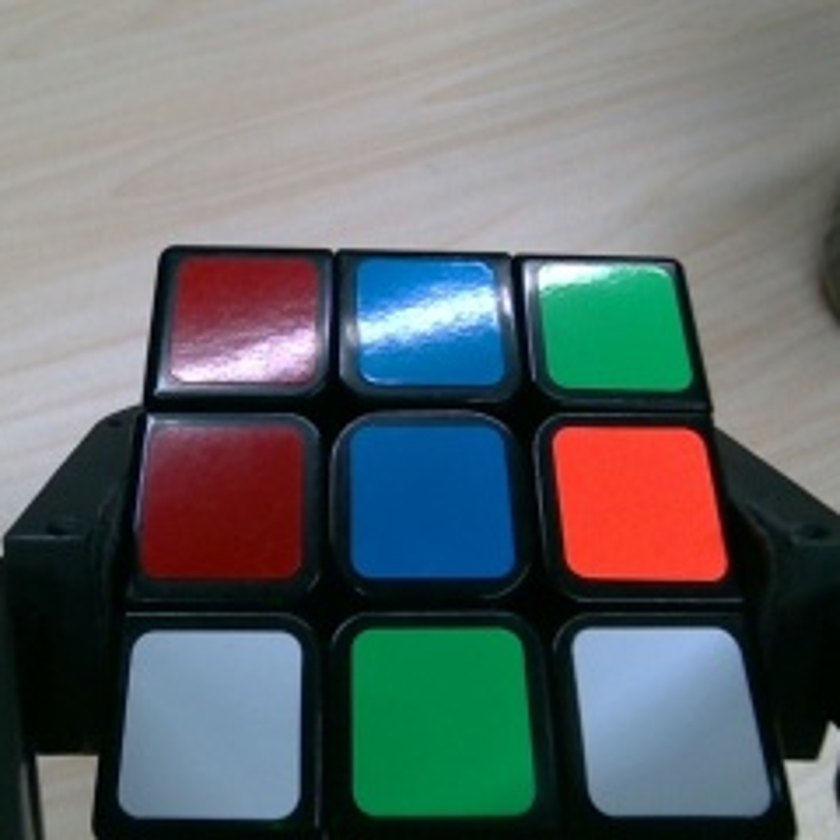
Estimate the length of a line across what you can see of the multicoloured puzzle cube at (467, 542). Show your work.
Physical size ≈ 4.9 cm
Edge pixels: (131, 542), (729, 542)
Apparent size = 729 − 131 = 598 px
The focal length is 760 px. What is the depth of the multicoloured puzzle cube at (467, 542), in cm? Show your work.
Distance = focal length × physical size / apparent size = 760 × 4.9 / 598 = 6.2 cm
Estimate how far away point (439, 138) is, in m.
0.232
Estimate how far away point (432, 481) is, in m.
0.063
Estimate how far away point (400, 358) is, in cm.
6.7
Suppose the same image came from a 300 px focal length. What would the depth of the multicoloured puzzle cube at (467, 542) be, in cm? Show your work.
Distance = focal length × physical size / apparent size = 300 × 4.9 / 598 = 2.5 cm
